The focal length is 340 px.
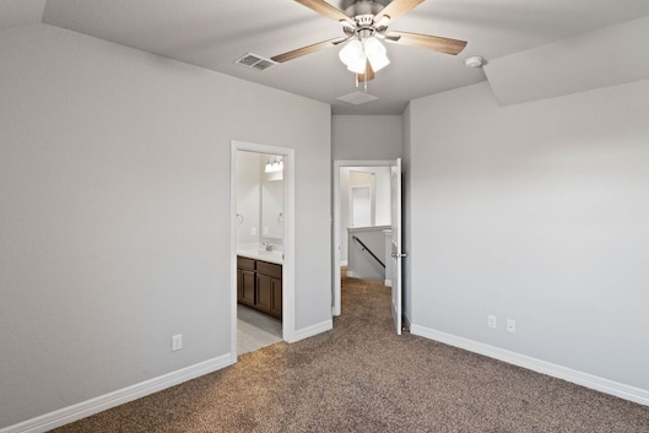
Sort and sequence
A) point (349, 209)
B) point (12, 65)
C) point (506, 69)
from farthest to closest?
1. point (349, 209)
2. point (506, 69)
3. point (12, 65)

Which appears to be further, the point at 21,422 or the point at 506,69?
the point at 506,69

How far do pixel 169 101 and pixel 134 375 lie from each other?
2.18 metres

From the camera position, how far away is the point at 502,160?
3.23 metres

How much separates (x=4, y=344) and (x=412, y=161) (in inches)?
148

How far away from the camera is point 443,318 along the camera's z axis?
3.69 metres

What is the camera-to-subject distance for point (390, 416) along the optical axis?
2.37 m

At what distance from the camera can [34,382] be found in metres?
2.28

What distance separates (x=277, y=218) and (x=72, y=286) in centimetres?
311

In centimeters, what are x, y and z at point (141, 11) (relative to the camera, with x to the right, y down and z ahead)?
(-111, -125, 215)

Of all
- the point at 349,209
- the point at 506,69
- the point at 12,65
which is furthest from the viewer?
the point at 349,209

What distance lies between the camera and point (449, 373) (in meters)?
2.97

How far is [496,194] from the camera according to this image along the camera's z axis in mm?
3282

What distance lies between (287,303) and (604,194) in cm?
306

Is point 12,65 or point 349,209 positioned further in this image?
point 349,209

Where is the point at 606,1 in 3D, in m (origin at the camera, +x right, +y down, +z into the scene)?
(1.63, -1.24, 1.92)

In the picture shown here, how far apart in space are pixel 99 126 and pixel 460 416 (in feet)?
10.8

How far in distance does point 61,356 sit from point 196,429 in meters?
1.04

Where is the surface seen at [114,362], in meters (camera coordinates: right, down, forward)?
(-1.54, 1.08, 2.59)

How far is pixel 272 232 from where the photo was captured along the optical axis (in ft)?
17.7

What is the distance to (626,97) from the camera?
254cm

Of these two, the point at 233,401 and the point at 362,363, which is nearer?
the point at 233,401

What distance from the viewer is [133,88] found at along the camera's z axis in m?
2.68
